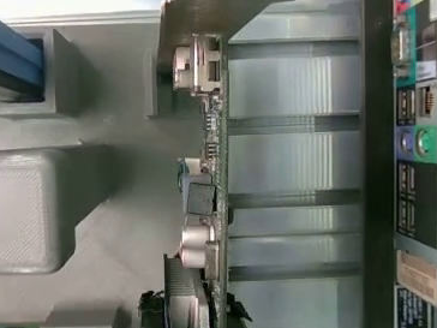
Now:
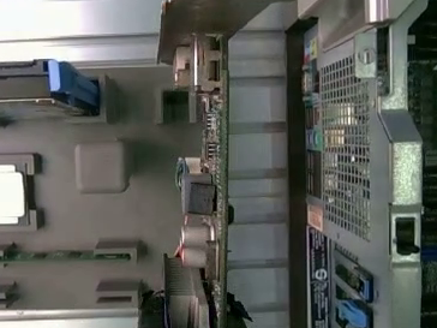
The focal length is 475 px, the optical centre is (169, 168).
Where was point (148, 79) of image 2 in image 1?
[131, 44]
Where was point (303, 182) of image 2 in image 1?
[388, 211]
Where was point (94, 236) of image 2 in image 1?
[47, 298]
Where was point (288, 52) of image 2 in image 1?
out of view
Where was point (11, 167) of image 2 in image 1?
out of view
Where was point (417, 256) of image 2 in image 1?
out of view
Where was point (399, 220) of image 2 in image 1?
out of view
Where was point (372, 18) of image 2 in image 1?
out of view
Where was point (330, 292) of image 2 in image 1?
out of view
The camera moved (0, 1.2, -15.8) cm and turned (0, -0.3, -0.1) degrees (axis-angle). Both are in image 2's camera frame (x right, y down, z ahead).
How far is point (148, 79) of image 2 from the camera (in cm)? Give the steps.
Same point in image 1: (131, 44)
Lens distortion: small
Corrected for the turn = (131, 44) rotated by (0, 0.3, 0.1) degrees = (134, 44)
Parallax in y = 44 - 79 = -35 px
Pixels from centre = 44 - 168 = -124 px
Depth = (focal length * move down - pixels from centre * move ahead) / parallax = (475 * 1.2 - (-124) * (-15.8)) / (-35) = (570 - 1959.2) / (-35) = -1389.2 / (-35) = 39.7 cm
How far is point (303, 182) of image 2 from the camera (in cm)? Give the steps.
Same point in image 1: (388, 211)
Lens distortion: small
Corrected for the turn = (388, 211) rotated by (0, 0.3, 0.1) degrees = (391, 211)
Parallax in x = 391 - 303 = 88 px
Pixels from centre = 391 - 169 = 222 px
Depth = (focal length * move right - pixels from centre * move ahead) / parallax = (475 * 0 - 222 * (-15.8)) / 88 = (0 - (-3507.6)) / 88 = 3507.6 / 88 = 39.9 cm
